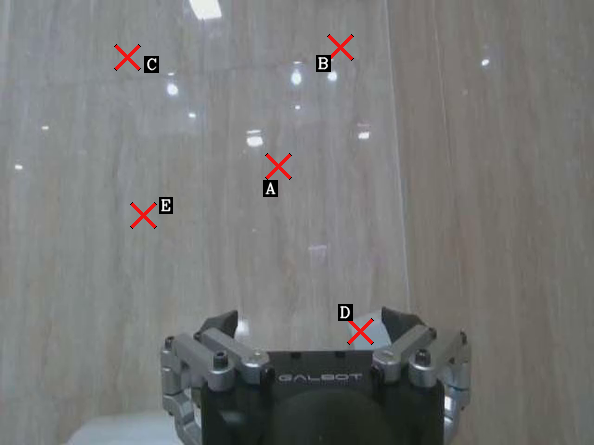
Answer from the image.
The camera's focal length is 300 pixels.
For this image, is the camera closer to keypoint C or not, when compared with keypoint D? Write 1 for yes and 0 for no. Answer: 0
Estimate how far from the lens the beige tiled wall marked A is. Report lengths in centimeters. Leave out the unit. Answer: 56.4
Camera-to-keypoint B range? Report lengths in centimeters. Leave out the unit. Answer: 60.2
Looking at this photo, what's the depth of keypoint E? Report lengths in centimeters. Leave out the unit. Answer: 56.0
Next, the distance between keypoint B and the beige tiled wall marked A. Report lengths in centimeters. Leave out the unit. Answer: 22.4
